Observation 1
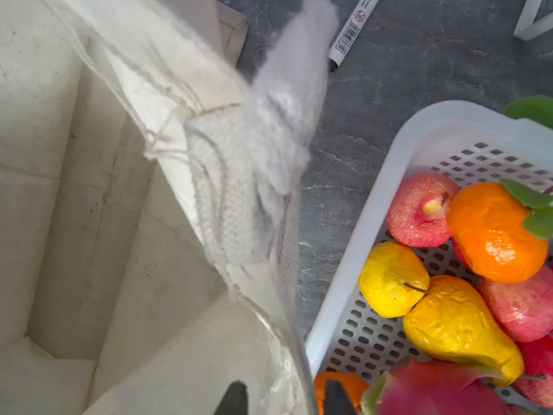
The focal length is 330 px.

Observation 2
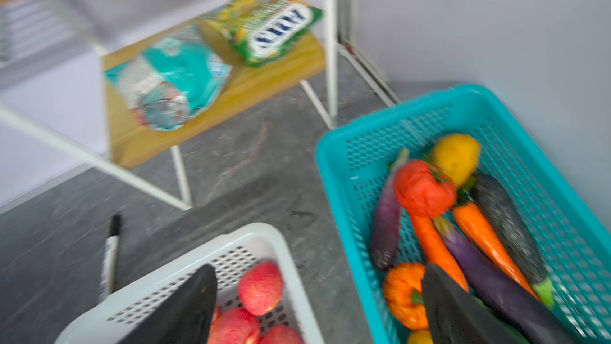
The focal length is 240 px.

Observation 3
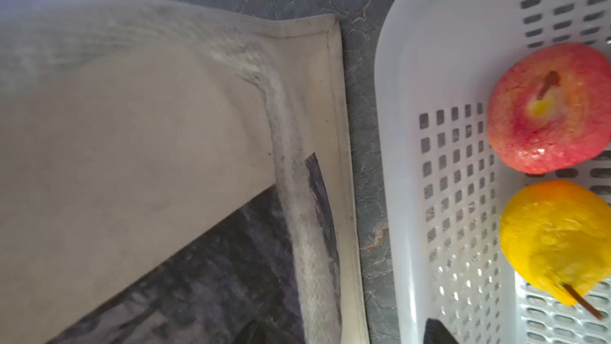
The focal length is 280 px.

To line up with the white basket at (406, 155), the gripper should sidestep right.
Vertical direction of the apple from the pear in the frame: up
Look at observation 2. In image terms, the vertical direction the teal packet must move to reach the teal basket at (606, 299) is down.
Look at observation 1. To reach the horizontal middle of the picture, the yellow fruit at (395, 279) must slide left.
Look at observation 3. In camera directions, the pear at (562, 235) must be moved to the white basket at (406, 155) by 8 cm left, 3 cm up and 1 cm back.
